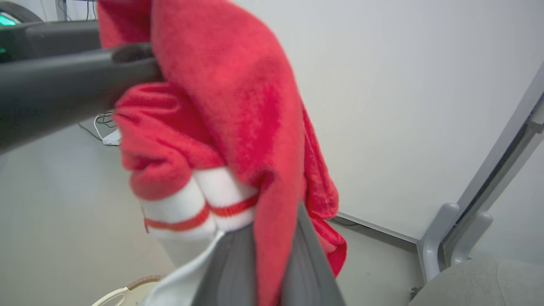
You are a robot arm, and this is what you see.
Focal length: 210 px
Of pixel (152, 264) and pixel (413, 36), nearest the camera position is pixel (413, 36).
Between pixel (418, 113) and pixel (375, 218), the greater distance from the camera belongs to pixel (375, 218).
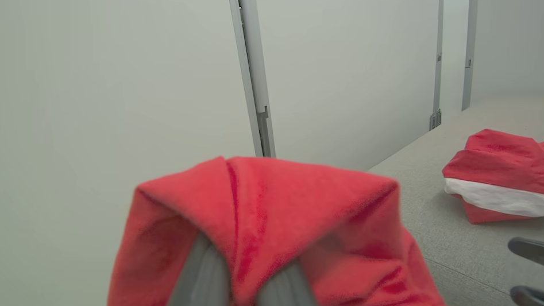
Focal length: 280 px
Of pixel (463, 20) and pixel (188, 150), nearest the camera position is pixel (188, 150).
Between pixel (74, 282) and pixel (335, 23), the greater distance from the camera belongs to pixel (335, 23).
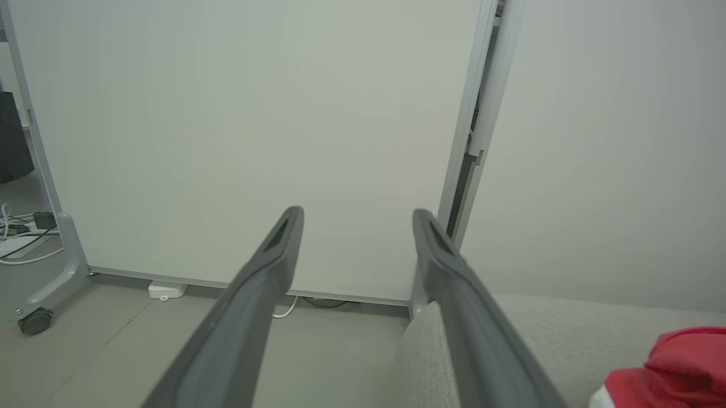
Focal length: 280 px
Of pixel (66, 319) and pixel (333, 70), nearest the camera position is pixel (333, 70).
Between pixel (68, 145) and pixel (467, 294), the greater distance from the camera belongs to pixel (68, 145).
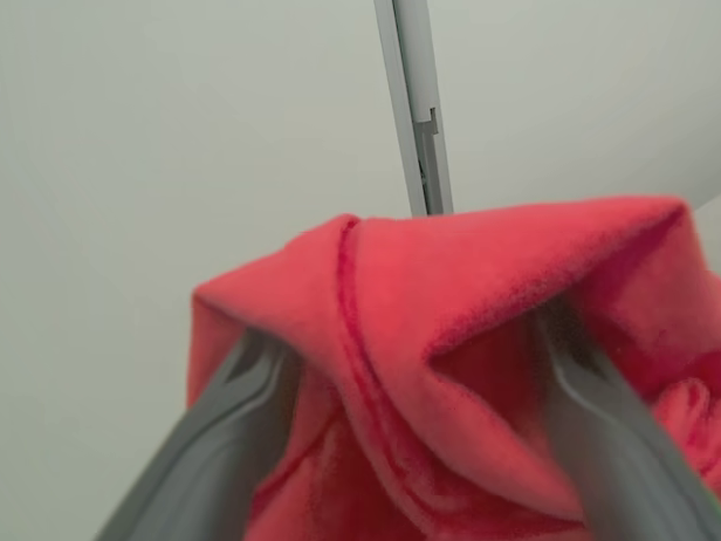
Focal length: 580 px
Of pixel (355, 527) and pixel (224, 479), nearest the camera position is pixel (224, 479).
Between pixel (435, 74) and pixel (409, 306), the greater distance from the camera belongs to pixel (435, 74).
